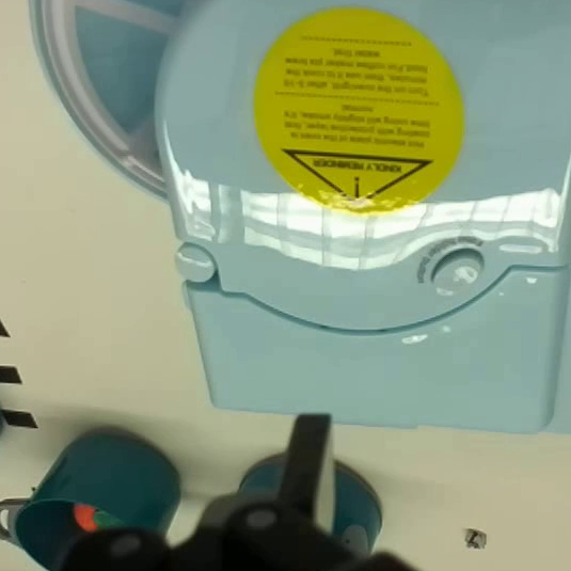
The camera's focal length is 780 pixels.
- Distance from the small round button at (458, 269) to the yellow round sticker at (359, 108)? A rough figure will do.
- 6 cm
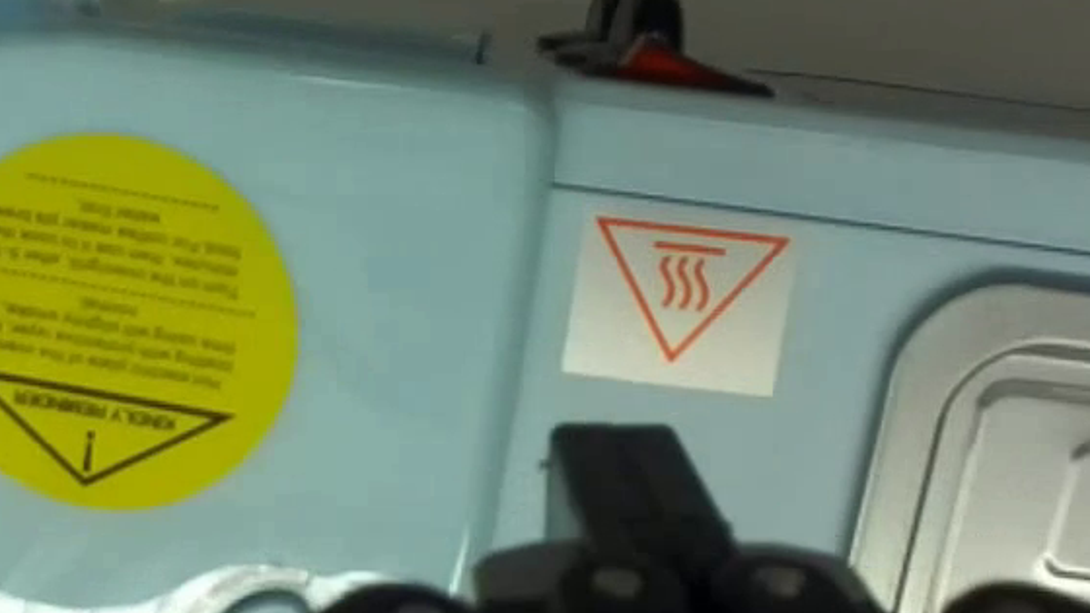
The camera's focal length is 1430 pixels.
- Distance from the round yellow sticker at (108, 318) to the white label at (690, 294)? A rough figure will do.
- 10 cm
